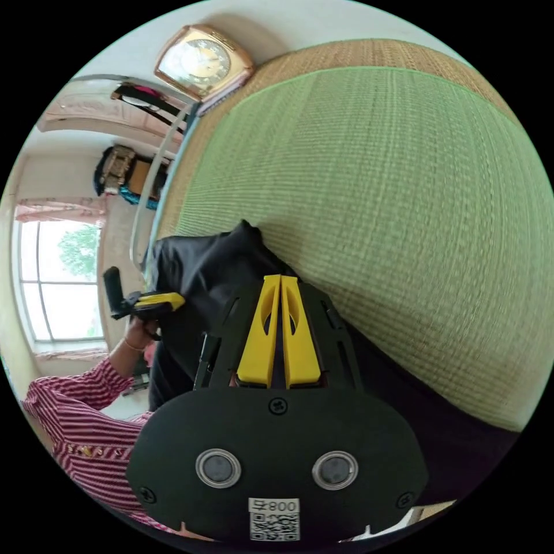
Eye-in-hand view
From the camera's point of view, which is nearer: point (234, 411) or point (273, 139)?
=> Point (234, 411)
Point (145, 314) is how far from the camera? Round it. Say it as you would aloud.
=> Twenty-five centimetres
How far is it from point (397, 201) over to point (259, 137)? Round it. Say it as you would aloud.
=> Twenty-eight centimetres
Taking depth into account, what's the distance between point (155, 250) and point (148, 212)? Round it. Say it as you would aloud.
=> Two hundred fifty-six centimetres
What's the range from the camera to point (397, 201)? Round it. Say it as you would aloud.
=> Thirteen centimetres
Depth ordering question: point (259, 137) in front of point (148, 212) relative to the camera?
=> Yes
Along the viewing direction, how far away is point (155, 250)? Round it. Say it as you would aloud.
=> Thirty-nine centimetres
